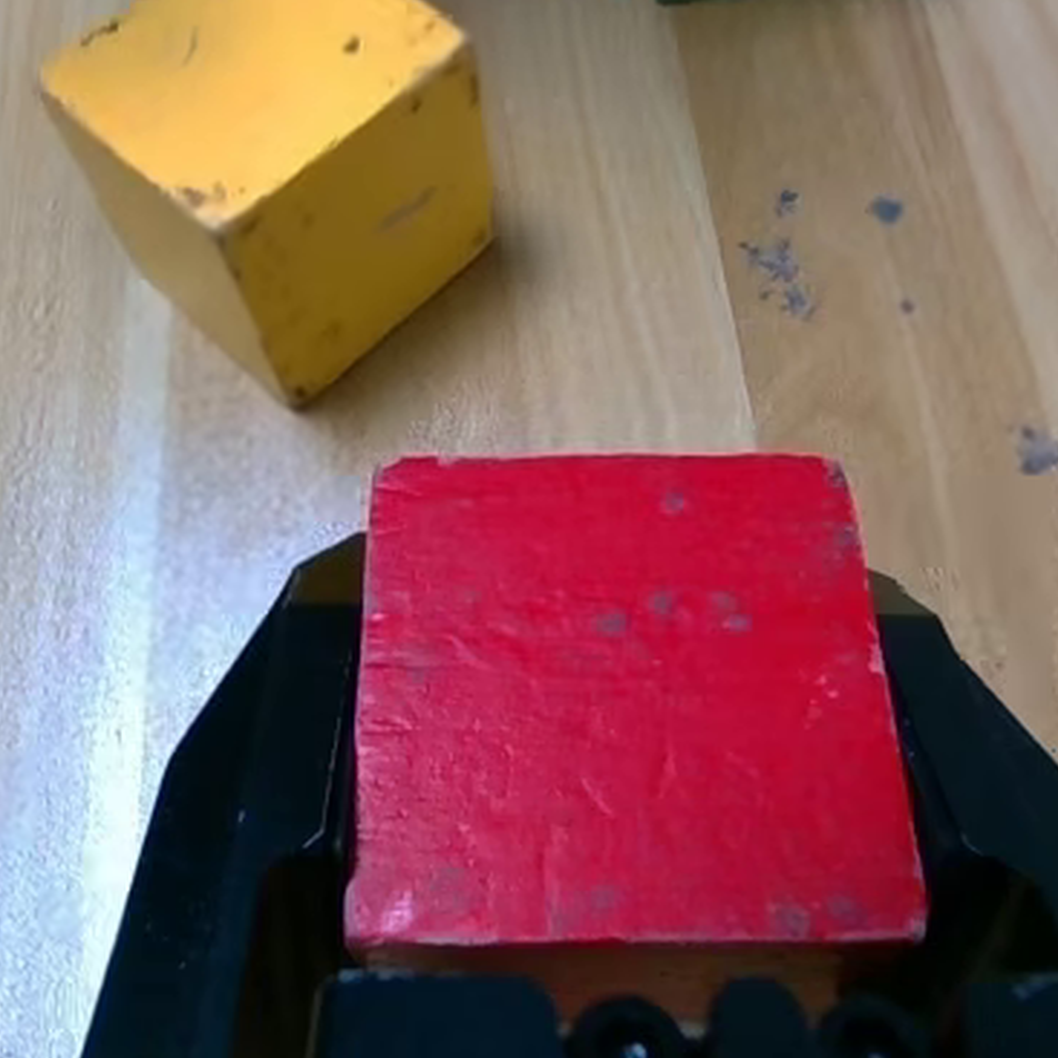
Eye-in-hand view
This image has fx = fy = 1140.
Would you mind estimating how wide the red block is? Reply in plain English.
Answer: roughly 0.041 meters
